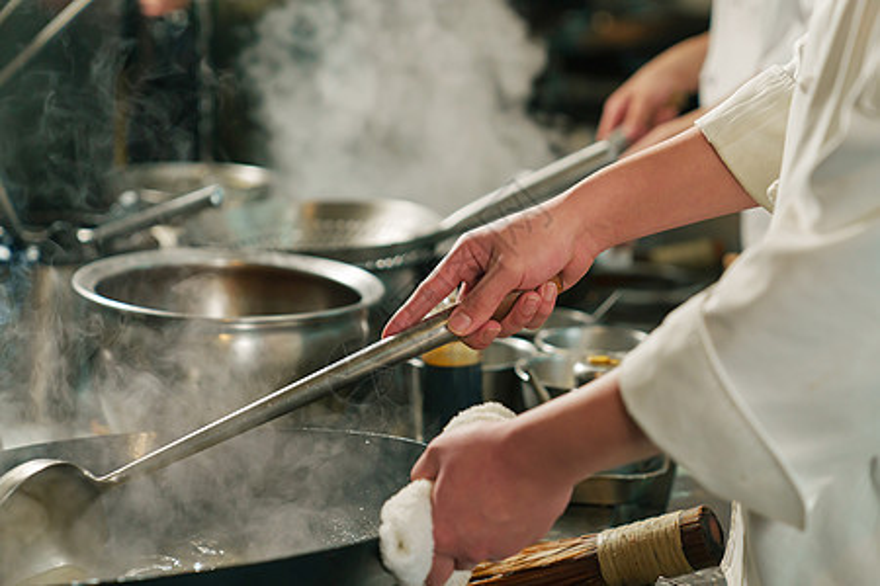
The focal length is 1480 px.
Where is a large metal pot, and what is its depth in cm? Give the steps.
Position in the image: (214, 331)
Edges: (96, 350), (382, 292)
Size in the image = √((382 − 96)² + (350 − 292)²) = 292 px
True size ≈ 24.8 cm
Distance from the camera = focal length × true size / size in the image = 1480 × 24.8 / 292 = 125.7 cm
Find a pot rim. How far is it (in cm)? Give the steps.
Position in the image: (223, 260)
Edges: (75, 276), (384, 288)
Size in the image = √((384 − 75)² + (288 − 276)²) = 309 px
True size ≈ 29.3 cm
Distance from the camera = focal length × true size / size in the image = 1480 × 29.3 / 309 = 140.3 cm
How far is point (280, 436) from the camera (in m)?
1.16
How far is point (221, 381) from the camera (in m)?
1.24
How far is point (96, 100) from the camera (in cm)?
211.9
